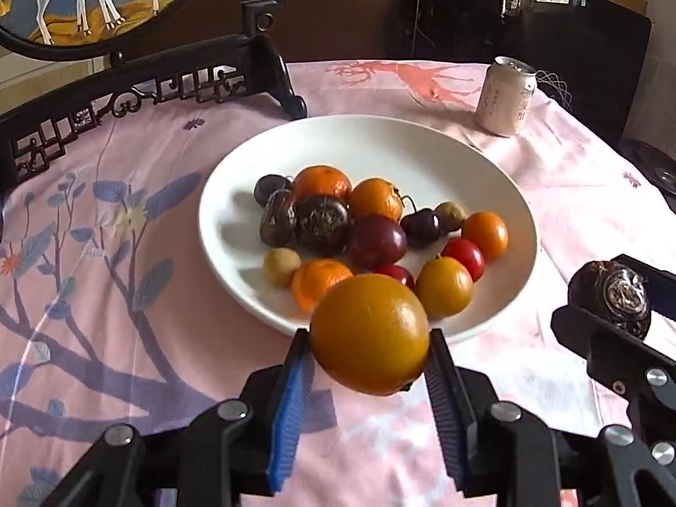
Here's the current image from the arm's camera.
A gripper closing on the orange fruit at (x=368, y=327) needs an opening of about three centimetres.
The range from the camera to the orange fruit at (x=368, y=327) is ten centimetres.
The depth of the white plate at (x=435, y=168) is thirty-six centimetres.
